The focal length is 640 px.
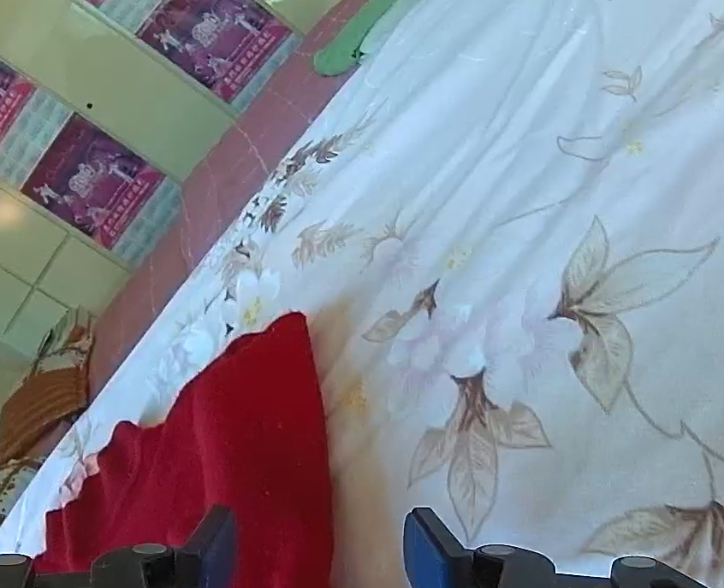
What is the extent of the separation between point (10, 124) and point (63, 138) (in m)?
0.22

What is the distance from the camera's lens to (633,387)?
15.4 centimetres

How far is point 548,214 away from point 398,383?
8.0 cm

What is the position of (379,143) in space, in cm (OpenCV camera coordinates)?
(1.0, -8.3, 34.4)

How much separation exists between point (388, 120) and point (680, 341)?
0.24 meters

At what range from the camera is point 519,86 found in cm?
27.0

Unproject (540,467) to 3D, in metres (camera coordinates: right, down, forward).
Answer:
(0.048, 0.046, 0.162)

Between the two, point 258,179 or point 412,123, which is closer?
point 412,123

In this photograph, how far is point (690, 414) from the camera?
0.14 m

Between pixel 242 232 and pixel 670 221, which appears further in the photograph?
pixel 242 232

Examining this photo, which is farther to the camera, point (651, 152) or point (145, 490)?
point (145, 490)

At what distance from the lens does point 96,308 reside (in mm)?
2469

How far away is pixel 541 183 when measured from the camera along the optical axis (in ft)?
0.74

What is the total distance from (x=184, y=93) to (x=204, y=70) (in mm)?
115

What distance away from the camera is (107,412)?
43.9cm

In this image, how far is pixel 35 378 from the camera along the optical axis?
173.6 centimetres

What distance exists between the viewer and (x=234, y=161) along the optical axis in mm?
1603

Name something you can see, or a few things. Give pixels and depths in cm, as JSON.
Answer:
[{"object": "floral sheet", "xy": [663, 205], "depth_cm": 17.7}, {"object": "red sweater", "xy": [235, 461], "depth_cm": 22.2}]
